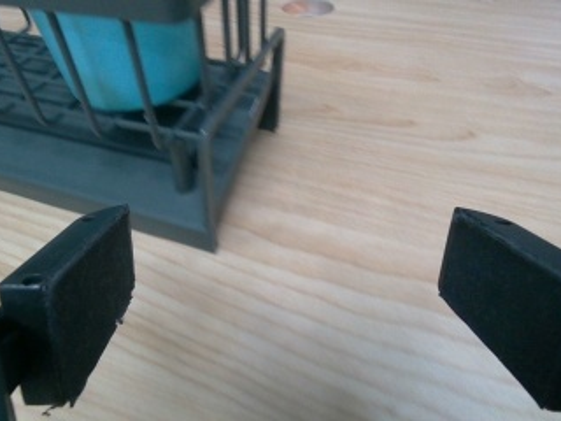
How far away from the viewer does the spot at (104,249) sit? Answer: 7.4 centimeters, roughly.
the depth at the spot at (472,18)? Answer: Maybe 34.2 centimeters.
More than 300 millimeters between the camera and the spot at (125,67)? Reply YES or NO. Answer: NO
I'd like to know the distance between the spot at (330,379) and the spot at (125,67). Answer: Looks like 13.5 centimeters.
